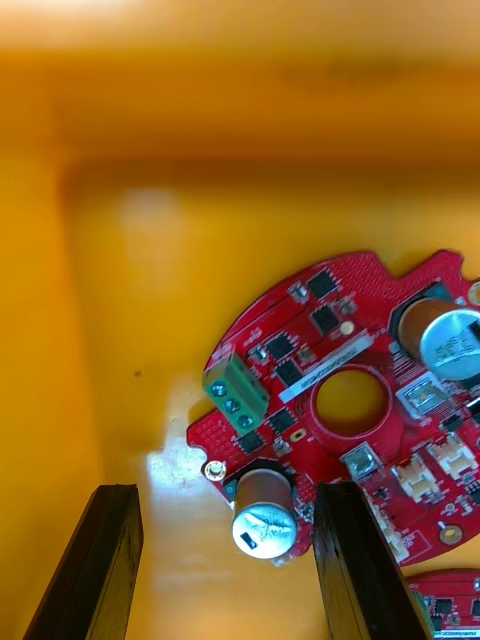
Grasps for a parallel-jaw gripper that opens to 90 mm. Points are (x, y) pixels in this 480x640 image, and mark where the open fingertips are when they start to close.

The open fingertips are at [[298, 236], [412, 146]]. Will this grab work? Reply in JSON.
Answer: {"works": false, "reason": "misses"}

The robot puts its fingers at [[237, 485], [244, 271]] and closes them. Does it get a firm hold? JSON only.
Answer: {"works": false, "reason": "blocked"}

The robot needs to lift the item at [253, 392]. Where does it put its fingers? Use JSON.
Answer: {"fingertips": [[190, 423], [288, 350]]}

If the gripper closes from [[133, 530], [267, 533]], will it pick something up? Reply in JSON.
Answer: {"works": false, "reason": "finger_hits_object"}

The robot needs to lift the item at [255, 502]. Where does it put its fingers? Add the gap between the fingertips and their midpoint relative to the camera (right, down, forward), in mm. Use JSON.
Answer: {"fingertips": [[194, 494], [333, 498]], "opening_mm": 38, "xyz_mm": [9, 50, 106]}

